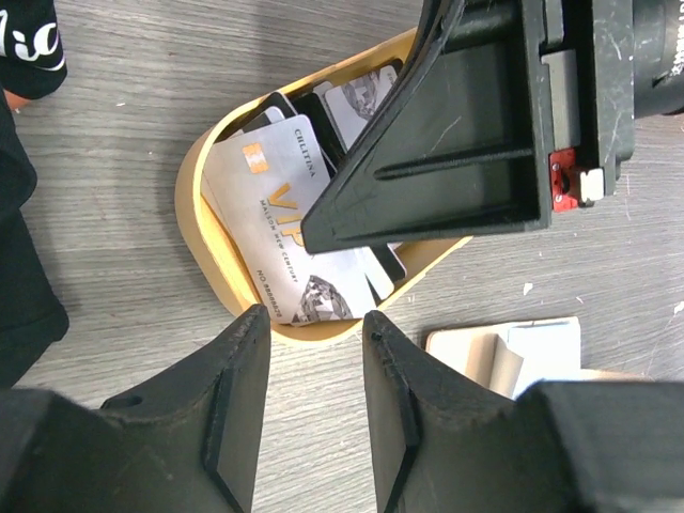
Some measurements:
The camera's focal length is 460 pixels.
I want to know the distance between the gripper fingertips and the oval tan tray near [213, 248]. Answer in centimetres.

4.4 cm

